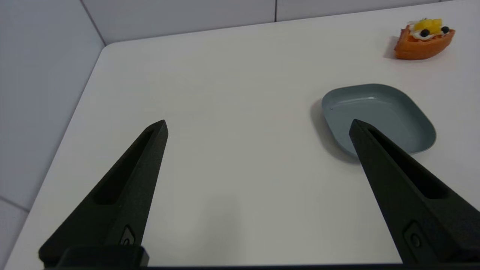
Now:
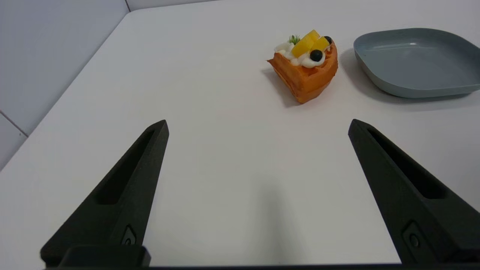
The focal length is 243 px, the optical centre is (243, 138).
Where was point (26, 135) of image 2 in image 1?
[28, 206]
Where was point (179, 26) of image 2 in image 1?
[160, 65]
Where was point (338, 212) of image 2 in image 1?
out of view
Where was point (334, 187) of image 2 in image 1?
[305, 253]
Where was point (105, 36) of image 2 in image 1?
[86, 78]
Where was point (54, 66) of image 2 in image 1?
[44, 130]
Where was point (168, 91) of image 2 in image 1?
hidden
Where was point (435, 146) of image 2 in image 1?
hidden
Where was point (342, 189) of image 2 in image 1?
[312, 254]
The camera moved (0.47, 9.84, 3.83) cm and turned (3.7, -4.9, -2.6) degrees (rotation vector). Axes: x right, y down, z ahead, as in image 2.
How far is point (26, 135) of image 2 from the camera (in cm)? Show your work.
Same point in image 1: (28, 206)
Lens distortion: small
Without the rotation = (28, 206) rotated by (-3.7, 4.9, 2.6) degrees = (56, 209)
Disparity in y = 209 - 135 = 74 px
Pixels from centre = 209 - 138 = 71 px
Depth = (focal length * move down - pixels from centre * move ahead) / disparity = (243 * 9.84 - 71 * 3.83) / 74 = (2391.12 - 271.93) / 74 = 2119.19 / 74 = 28.6 cm
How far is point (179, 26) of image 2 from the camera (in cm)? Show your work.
Same point in image 1: (160, 65)
Lens distortion: small
Without the rotation = (160, 65) rotated by (-3.7, 4.9, 2.6) degrees = (187, 80)
Disparity in y = 80 - 26 = 54 px
Pixels from centre = 80 - 138 = -58 px
Depth = (focal length * move down - pixels from centre * move ahead) / disparity = (243 * 9.84 - (-58) * 3.83) / 54 = (2391.12 - (-222.14)) / 54 = 2613.26 / 54 = 48.4 cm
